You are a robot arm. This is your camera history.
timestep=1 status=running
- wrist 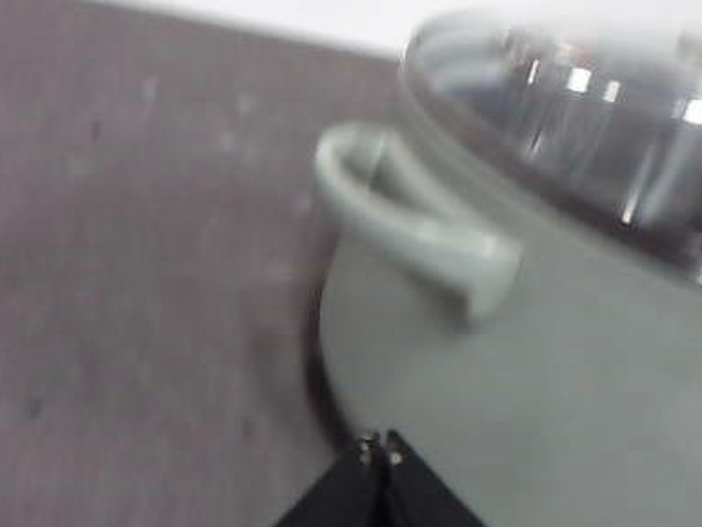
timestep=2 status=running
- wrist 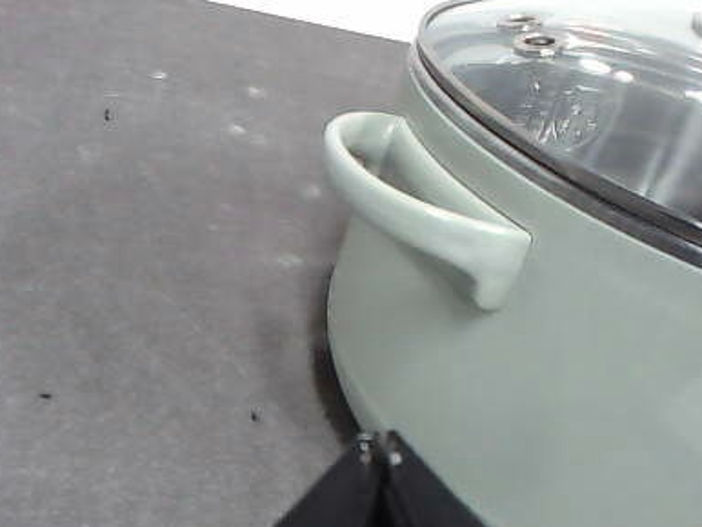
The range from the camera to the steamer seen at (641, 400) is 8.0 inches.
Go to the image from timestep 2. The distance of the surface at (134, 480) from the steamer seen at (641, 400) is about 6.4 inches.
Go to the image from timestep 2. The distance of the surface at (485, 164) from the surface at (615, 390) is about 2.7 inches.
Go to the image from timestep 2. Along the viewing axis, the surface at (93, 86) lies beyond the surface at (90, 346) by 8.0 inches.
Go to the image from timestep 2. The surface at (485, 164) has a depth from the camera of 8.7 inches.
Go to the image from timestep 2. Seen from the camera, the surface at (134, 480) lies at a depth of 10.6 inches.
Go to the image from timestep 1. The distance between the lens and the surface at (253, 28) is 29.2 inches.
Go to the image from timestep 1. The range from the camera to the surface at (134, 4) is 28.0 inches.
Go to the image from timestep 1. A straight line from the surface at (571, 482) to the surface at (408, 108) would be 4.7 inches long.
